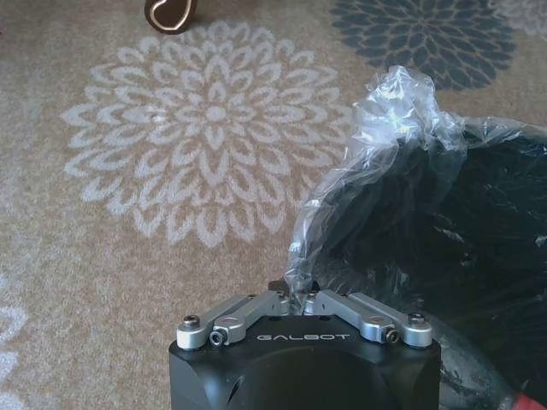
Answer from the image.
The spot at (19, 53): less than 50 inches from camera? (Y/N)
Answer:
Y
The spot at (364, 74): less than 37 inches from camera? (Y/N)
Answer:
Y
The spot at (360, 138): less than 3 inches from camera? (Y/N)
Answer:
N
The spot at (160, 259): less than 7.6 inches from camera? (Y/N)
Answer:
N
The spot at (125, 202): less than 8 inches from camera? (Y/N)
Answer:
N
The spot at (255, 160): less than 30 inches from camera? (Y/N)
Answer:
Y
